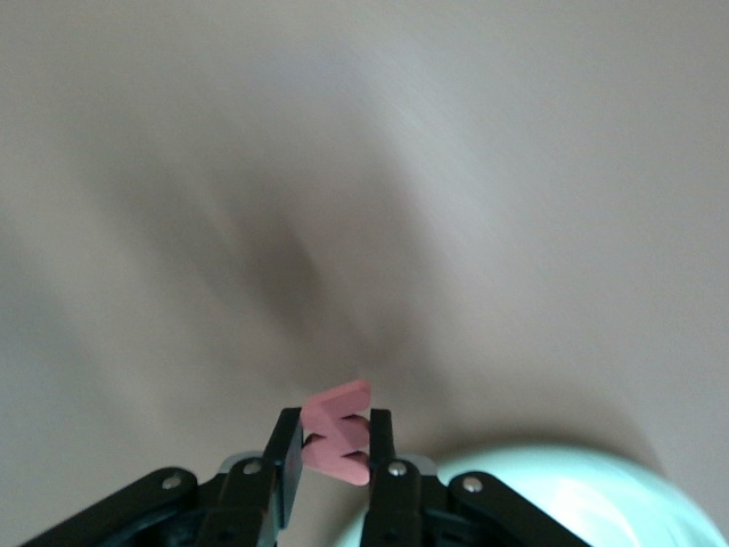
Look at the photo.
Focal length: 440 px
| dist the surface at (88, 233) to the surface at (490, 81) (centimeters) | 17.7 |
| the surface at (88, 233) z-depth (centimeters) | 18.5 |
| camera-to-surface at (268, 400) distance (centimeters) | 20.3 |
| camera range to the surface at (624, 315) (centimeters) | 19.5 |
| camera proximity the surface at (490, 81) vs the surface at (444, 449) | surface at (490, 81) |
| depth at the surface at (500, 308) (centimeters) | 19.4 |
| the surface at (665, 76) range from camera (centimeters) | 17.3 |
